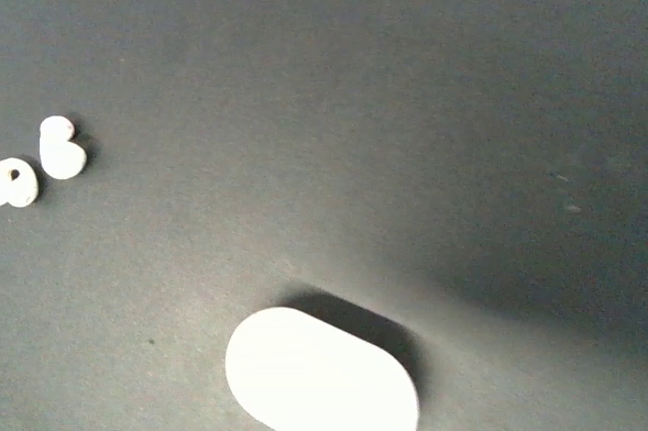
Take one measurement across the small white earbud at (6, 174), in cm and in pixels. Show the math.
Real size ≈ 2.1 cm
Opposite edges: (6, 159), (6, 202)
Size in the image = 202 - 159 = 43 px
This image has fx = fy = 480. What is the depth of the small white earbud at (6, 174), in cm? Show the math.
Distance = focal length * real size / size in the image = 480 * 2.1 / 43 = 23.4 cm
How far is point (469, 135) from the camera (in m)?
0.16
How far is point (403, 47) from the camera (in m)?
0.17
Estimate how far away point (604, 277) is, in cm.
14.6
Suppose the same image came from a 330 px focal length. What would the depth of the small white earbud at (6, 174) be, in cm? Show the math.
Distance = focal length * real size / size in the image = 330 * 2.1 / 43 = 16.1 cm
